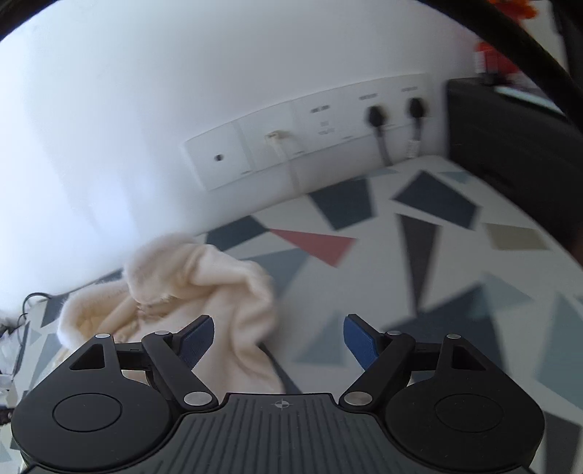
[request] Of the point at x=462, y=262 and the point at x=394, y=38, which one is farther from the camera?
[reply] the point at x=394, y=38
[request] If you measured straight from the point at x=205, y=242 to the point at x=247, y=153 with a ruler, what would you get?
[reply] roughly 0.146 m
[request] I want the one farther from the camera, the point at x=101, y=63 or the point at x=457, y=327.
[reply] the point at x=101, y=63
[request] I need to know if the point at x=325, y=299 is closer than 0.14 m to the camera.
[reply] no
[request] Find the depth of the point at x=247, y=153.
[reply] roughly 0.386 m
